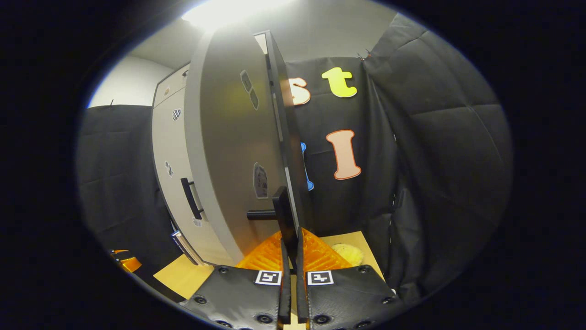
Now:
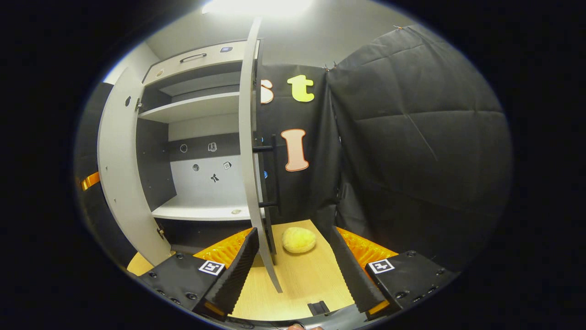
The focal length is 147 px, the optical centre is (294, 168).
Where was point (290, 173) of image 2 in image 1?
[340, 181]
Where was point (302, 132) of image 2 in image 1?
[350, 133]
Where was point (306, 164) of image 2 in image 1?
[357, 170]
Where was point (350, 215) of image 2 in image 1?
[405, 225]
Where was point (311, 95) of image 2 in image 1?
[353, 89]
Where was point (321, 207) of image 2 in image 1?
[374, 217]
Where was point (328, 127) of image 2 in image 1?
[380, 124]
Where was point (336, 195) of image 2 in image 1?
[392, 203]
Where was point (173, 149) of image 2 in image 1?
hidden
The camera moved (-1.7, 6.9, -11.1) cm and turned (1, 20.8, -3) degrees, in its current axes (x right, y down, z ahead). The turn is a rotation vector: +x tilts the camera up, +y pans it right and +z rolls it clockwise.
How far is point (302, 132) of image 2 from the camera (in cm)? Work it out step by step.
In image 1: (350, 133)
Lens distortion: too large to triangulate
Depth ~ 94.6 cm
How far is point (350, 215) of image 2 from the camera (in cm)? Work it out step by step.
In image 1: (405, 225)
Lens distortion: too large to triangulate
Depth ~ 95.0 cm
